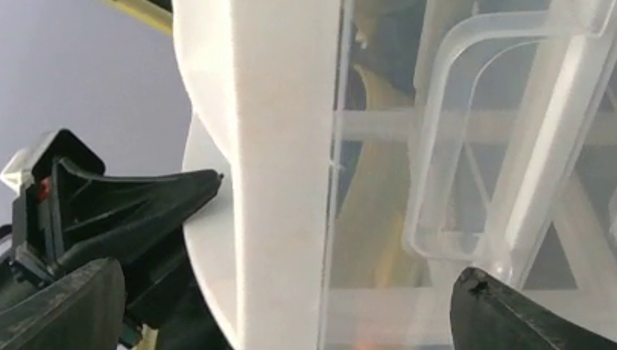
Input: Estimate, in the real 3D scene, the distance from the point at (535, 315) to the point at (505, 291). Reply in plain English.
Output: ~0.5 inches
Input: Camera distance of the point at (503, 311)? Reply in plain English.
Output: Approximately 4.4 inches.
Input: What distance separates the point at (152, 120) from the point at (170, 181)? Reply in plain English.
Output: It comes to 29.0 inches.
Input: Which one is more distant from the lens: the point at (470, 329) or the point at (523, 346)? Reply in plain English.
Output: The point at (470, 329).
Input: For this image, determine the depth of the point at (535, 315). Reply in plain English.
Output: 4.3 inches, roughly.
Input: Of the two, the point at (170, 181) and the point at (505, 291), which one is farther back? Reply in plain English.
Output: The point at (170, 181) is further.
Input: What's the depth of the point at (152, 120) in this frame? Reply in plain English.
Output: Somewhere near 40.3 inches.
